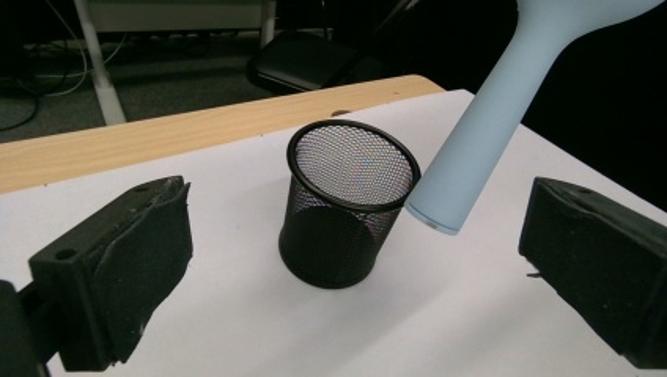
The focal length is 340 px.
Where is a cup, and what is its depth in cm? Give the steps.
Location: (353, 167)
Edges: (295, 274), (371, 126)
Size in the image = sqrt((371 - 295)^2 + (274 - 126)^2) = 166 px
Physical size: about 12.7 cm
Depth = focal length * physical size / size in the image = 340 * 12.7 / 166 = 26.0 cm
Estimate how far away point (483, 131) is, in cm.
15.5
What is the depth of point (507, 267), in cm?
31.6
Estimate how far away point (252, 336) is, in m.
0.23
